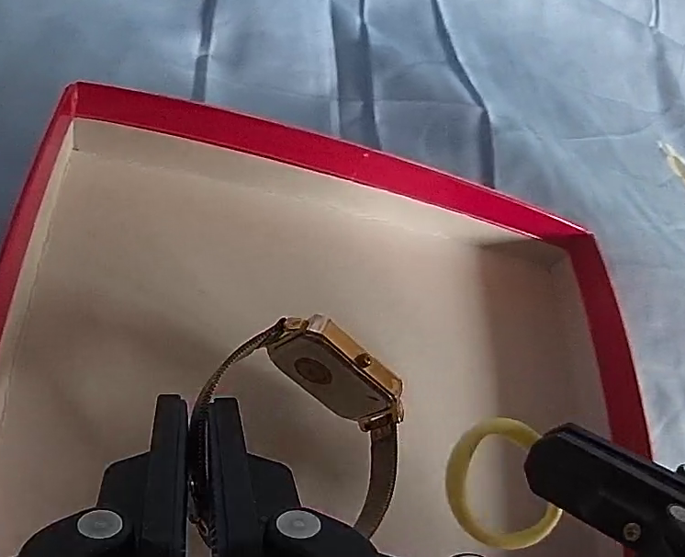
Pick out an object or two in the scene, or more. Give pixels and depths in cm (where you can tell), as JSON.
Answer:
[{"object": "gold watch", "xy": [338, 369], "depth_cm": 13.9}, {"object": "ring", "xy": [473, 475]}]

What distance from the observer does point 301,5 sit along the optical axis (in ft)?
0.888

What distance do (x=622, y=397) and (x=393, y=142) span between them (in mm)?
147

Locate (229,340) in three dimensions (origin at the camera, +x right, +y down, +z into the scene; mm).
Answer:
(-32, 17, 157)

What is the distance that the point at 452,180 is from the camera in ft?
0.642

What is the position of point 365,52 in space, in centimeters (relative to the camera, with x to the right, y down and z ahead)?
(1.6, -11.3, 27.3)

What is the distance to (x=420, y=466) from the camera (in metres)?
0.163

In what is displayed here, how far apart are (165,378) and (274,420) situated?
1.25 inches

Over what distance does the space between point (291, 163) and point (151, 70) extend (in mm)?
98

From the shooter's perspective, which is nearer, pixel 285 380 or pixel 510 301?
pixel 285 380

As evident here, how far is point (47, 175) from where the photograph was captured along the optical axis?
0.136 meters

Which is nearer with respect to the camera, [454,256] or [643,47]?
[454,256]

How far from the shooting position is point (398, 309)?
18.9 centimetres

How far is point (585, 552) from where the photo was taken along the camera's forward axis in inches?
6.81

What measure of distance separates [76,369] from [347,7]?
24.1 centimetres

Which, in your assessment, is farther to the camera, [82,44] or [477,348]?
[82,44]

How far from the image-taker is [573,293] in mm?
225

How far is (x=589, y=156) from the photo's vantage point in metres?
0.291
